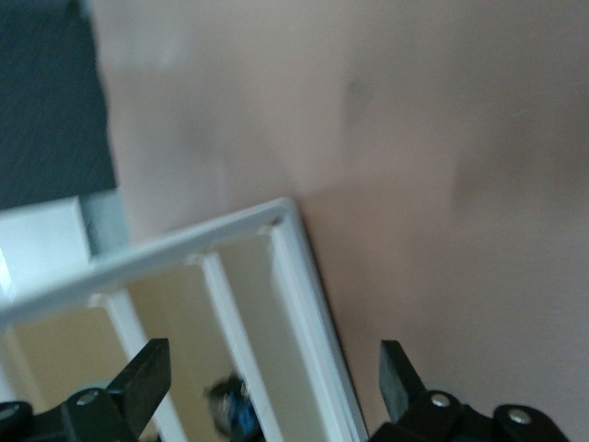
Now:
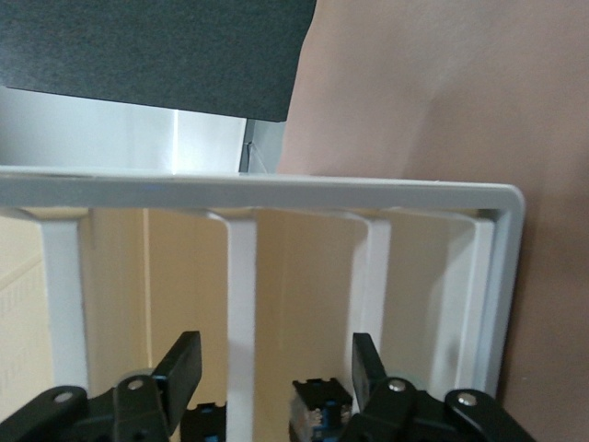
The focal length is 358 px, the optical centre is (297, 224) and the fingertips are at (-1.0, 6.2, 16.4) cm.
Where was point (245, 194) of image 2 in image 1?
[103, 279]
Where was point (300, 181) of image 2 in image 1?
[144, 252]
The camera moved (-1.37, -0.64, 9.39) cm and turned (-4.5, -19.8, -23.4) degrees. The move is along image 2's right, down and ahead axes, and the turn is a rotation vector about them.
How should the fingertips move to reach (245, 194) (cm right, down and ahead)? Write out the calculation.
In image 1: (103, 279)
Lens distortion: small
Without the rotation = (103, 279) rotated by (4.5, 19.8, 23.4) degrees = (240, 198)
Disparity in x = 240 - 245 = -5 px, too small to triangulate
Depth ≈ 14.6 cm
Right of the camera = (x - centre x) · depth / focal length = (245 - 297) · 14.6 / 358 = -2.1 cm
Down from the camera = (y - centre y) · depth / focal length = (194 - 224) · 14.6 / 358 = -1.2 cm
Offset = (right, down, depth) - fingertips = (-2.1, -1.2, 14.6) - (-1.0, 6.2, 16.4) = (-1.1, -7.4, -1.8) cm
Would the fingertips close on that exact spot? no
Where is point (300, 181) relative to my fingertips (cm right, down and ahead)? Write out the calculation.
In image 1: (144, 252)
Lens distortion: small, but there's too little parallax to triangulate reliably
Depth ≈ 15.2 cm
Right of the camera = (x - centre x) · depth / focal length = (300 - 297) · 15.2 / 358 = 0.1 cm
Down from the camera = (y - centre y) · depth / focal length = (181 - 224) · 15.2 / 358 = -1.8 cm
Offset = (right, down, depth) - fingertips = (0.1, -1.8, 15.2) - (-1.0, 6.2, 16.4) = (1.1, -8.0, -1.2) cm
Would the fingertips close on that exact spot? no
